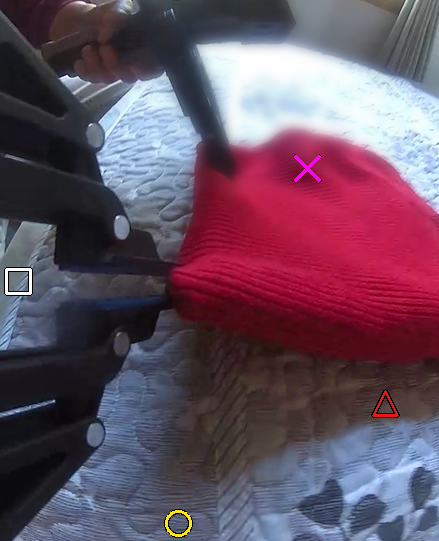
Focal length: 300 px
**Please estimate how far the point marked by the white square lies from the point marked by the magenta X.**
about 251 millimetres

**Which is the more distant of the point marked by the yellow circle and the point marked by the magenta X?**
the point marked by the magenta X

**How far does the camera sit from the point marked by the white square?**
about 191 millimetres

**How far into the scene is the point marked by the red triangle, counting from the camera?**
about 142 millimetres

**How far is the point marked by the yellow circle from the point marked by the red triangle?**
about 133 millimetres

